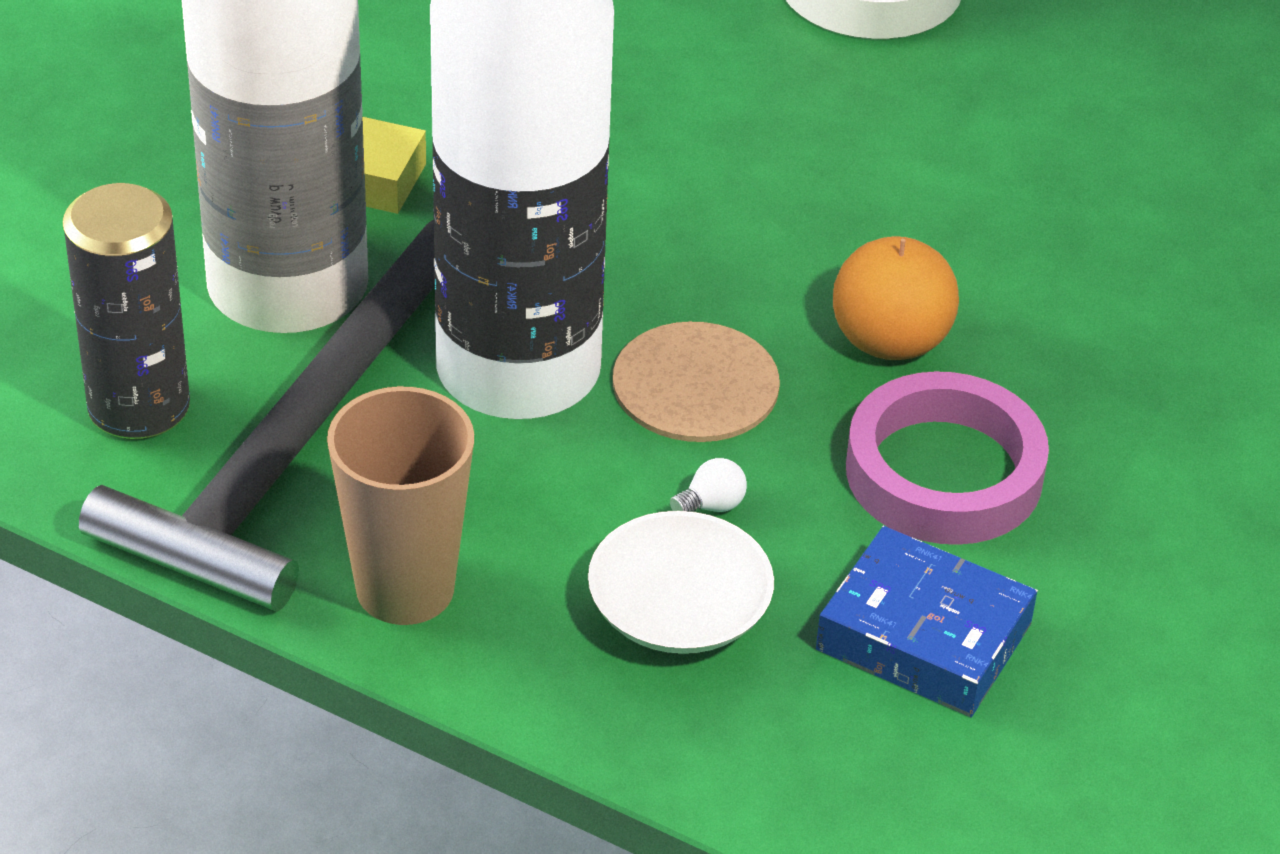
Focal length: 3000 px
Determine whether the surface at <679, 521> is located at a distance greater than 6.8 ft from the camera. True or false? false
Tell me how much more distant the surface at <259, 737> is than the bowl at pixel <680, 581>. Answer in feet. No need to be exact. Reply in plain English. 3 ft behind.
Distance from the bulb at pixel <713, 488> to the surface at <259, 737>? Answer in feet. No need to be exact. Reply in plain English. 3 ft
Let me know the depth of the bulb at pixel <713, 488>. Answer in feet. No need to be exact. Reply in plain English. The depth is 5 ft.
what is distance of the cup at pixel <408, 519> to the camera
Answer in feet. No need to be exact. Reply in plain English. Estimated at 5 ft.
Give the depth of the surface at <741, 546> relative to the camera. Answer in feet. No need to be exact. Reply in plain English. The camera is 5 ft from the surface at <741, 546>.
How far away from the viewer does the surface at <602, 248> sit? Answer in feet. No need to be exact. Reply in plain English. Its depth is about 5 ft.
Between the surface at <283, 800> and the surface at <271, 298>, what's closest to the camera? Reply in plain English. The surface at <271, 298> is closer.
